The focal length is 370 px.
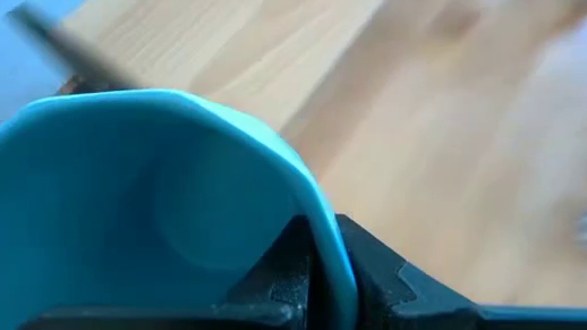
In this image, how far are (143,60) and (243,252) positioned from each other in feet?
0.654

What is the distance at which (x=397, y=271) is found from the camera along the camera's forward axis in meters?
0.070

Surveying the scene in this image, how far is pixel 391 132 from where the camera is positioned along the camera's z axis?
44.3cm

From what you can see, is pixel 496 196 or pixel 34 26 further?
pixel 496 196

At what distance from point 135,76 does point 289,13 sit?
134mm

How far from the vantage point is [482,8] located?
1.668 ft

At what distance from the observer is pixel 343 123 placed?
44.1 centimetres

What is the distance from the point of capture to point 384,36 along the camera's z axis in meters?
0.482

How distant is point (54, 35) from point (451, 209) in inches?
16.55

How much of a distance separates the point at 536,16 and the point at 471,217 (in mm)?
311

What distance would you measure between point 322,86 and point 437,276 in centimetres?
25.4

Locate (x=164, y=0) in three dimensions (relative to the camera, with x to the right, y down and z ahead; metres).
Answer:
(-0.106, -0.135, 0.297)

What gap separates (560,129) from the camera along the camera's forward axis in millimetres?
463

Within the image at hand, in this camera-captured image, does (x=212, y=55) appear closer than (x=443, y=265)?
Yes

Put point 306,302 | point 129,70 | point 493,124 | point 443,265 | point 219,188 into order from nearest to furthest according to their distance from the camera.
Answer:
point 306,302
point 219,188
point 129,70
point 443,265
point 493,124

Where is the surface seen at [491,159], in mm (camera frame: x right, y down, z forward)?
(237, -7, 443)

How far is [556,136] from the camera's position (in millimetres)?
460

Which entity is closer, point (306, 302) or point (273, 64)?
point (306, 302)

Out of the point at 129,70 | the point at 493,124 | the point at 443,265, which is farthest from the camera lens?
the point at 493,124

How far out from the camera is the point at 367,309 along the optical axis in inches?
2.70

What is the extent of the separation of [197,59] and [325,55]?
0.101 meters

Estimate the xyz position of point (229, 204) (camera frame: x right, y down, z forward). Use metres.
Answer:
(-0.026, 0.016, 0.148)

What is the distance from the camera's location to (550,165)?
44.8 centimetres
